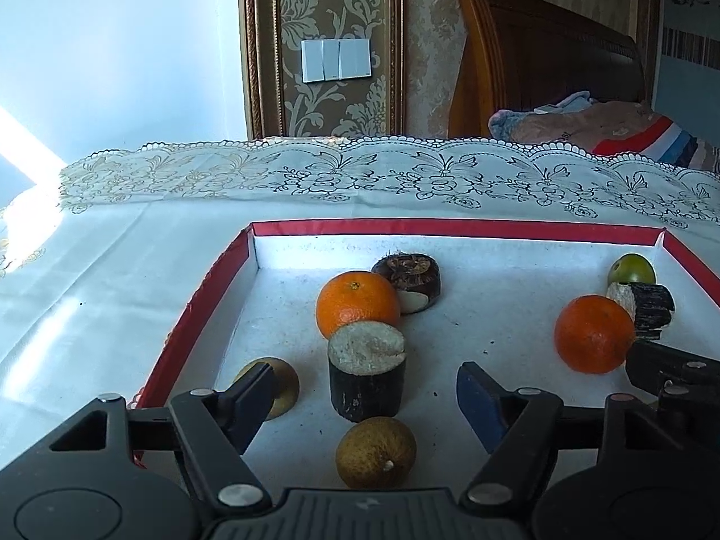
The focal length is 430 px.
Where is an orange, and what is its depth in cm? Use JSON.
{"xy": [353, 296], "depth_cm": 20.8}
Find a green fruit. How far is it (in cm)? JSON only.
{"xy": [631, 268], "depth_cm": 23.1}
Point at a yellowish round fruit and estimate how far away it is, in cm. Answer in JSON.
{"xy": [375, 455], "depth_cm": 13.9}
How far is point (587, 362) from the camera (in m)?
0.188
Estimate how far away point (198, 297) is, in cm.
20.7
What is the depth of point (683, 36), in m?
2.229
